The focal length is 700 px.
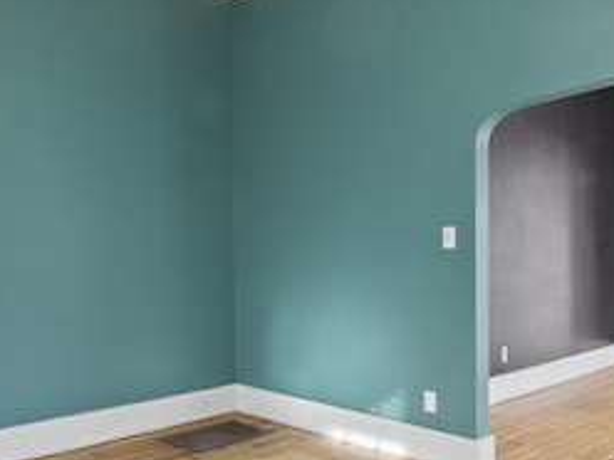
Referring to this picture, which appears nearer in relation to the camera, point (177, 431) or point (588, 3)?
point (588, 3)

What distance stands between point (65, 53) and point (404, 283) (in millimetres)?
2443

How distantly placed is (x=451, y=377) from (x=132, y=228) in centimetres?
212

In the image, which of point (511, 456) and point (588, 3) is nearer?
point (588, 3)

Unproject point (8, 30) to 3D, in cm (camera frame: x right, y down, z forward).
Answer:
(-170, -113, 380)

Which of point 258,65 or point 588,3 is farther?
point 258,65

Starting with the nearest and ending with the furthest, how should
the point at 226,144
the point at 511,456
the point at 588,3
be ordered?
the point at 588,3
the point at 511,456
the point at 226,144

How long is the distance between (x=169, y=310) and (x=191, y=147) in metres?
1.14

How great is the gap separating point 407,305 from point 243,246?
4.53ft

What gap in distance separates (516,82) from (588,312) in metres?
3.85

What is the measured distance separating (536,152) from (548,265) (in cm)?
100

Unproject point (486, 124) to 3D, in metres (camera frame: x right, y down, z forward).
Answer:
(0.94, -0.57, 3.98)

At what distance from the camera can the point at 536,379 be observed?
6129mm

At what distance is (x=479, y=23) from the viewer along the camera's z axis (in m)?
3.94

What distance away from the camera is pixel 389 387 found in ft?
14.0

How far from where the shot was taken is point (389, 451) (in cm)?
422

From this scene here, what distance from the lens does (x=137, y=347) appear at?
4.41m

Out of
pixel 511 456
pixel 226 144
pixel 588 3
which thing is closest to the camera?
pixel 588 3

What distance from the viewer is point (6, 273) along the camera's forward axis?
148 inches

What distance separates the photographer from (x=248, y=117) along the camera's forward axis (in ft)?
16.5

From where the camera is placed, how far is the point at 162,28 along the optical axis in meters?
4.63

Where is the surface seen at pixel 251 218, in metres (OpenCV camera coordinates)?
(-0.43, -0.08, 5.01)

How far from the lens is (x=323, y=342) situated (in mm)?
4567
